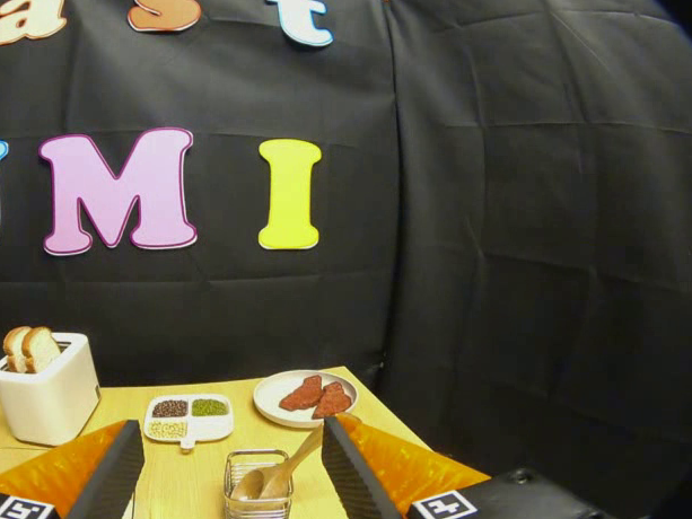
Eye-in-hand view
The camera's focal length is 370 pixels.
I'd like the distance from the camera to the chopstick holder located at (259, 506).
About 31.6 cm.
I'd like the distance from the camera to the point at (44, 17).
About 47.7 cm.
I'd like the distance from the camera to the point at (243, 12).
About 78.6 cm.
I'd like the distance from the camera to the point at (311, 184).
About 95.9 cm.
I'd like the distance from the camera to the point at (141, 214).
About 72.0 cm.
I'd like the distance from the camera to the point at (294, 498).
About 40.2 cm.
